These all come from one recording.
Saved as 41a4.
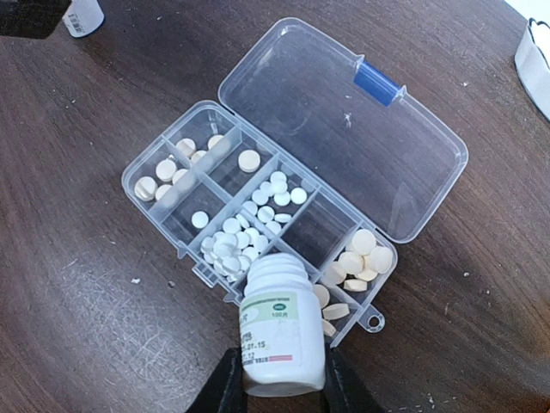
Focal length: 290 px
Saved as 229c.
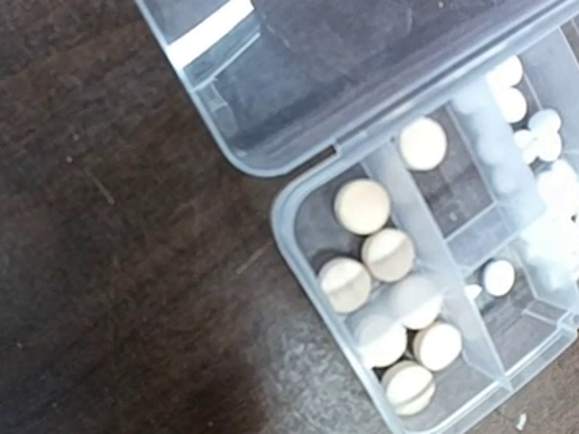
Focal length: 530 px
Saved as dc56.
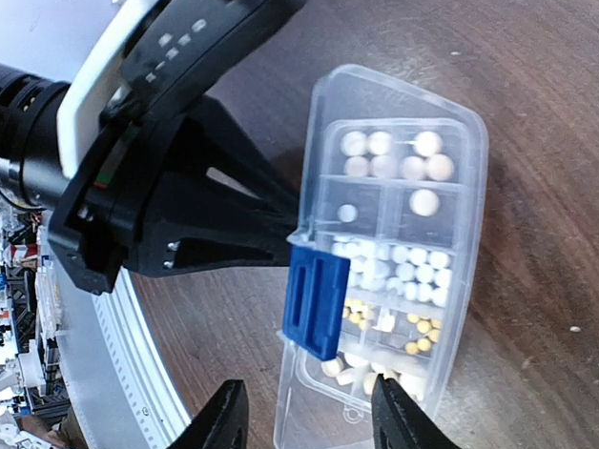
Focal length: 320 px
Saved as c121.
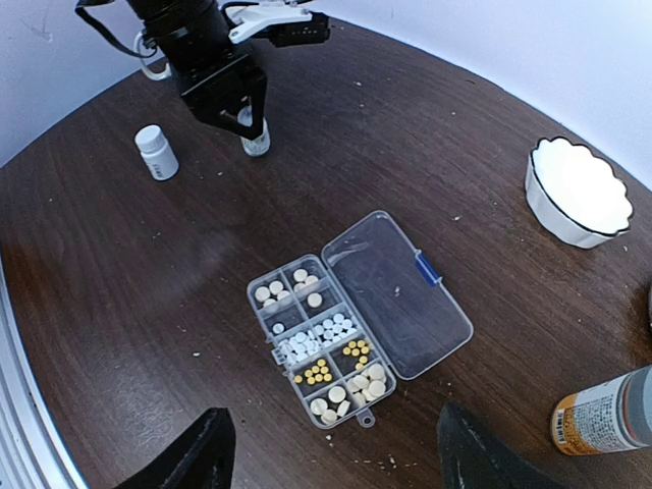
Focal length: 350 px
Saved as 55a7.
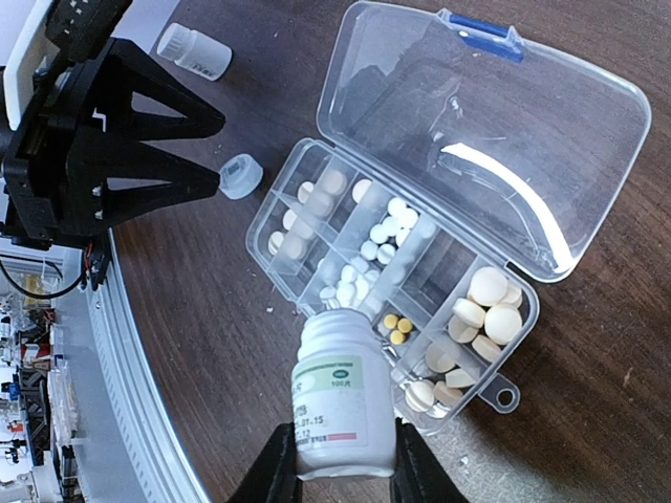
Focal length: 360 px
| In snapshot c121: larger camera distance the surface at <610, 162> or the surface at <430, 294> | The surface at <610, 162> |
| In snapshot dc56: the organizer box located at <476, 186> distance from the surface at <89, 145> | 13.7 cm |
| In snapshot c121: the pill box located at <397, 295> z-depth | 28.2 cm |
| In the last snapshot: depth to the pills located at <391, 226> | 14.6 cm |
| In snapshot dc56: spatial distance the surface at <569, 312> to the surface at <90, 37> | 74.0 cm |
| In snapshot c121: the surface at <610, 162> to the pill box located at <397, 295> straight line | 40.6 cm |
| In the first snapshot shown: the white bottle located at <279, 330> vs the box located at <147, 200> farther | The box |
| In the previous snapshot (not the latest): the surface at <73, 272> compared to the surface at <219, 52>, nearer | The surface at <219, 52> |
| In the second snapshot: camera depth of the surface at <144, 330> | 10.6 cm |
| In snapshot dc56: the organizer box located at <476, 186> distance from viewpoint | 10.3 cm |
